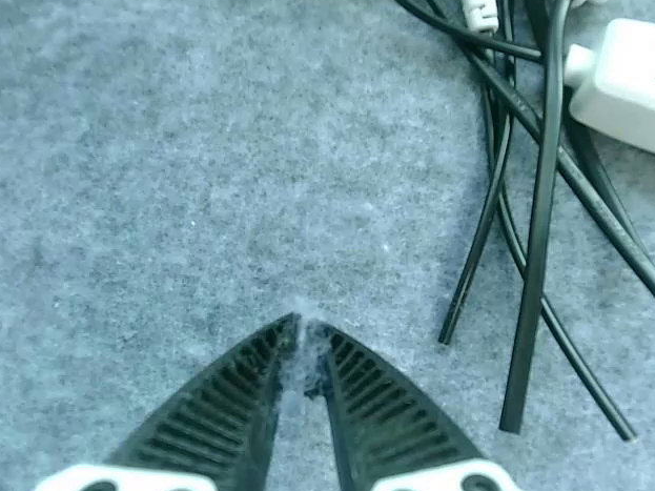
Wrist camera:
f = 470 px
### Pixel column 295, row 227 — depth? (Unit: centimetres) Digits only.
15.0

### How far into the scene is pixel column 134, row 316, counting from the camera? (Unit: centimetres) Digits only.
14.7

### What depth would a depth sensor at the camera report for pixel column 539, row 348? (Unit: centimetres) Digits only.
14.2

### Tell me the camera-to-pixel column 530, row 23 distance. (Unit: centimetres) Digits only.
15.5

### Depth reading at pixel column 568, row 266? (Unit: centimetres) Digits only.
14.6

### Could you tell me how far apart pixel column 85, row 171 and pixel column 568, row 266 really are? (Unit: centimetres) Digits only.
15.6

